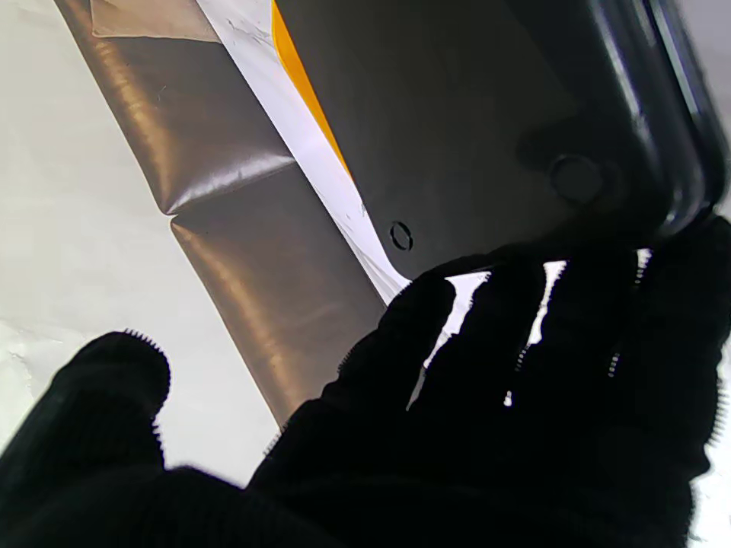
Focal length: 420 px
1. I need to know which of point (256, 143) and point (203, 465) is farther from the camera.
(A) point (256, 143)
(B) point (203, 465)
A
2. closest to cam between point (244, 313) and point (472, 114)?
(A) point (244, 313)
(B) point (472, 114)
B
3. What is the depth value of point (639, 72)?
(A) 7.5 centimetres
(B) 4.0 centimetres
A
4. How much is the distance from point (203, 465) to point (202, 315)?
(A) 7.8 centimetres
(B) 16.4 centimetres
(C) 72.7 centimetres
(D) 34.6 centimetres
B
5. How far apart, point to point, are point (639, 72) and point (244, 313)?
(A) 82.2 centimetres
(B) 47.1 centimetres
B
